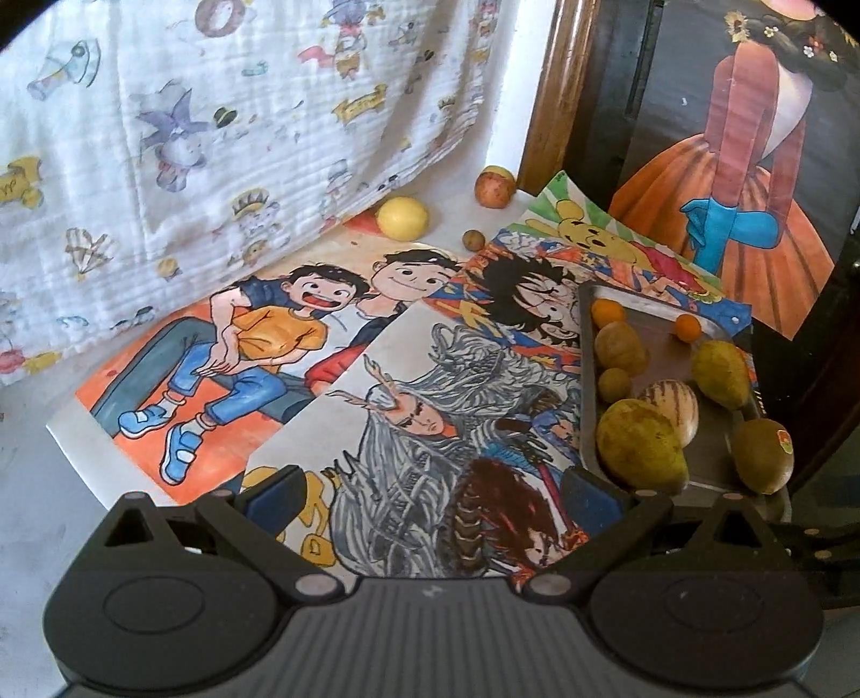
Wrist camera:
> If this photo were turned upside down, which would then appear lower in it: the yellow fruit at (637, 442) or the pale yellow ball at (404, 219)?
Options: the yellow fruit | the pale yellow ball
the pale yellow ball
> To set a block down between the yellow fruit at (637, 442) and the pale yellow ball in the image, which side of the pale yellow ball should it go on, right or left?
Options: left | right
right
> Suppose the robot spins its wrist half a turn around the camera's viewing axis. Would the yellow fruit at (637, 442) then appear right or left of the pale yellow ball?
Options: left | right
left
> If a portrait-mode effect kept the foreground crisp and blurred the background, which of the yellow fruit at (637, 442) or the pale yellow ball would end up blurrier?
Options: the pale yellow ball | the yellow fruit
the pale yellow ball
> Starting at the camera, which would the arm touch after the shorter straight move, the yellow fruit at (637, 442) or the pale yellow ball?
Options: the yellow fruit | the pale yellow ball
the yellow fruit
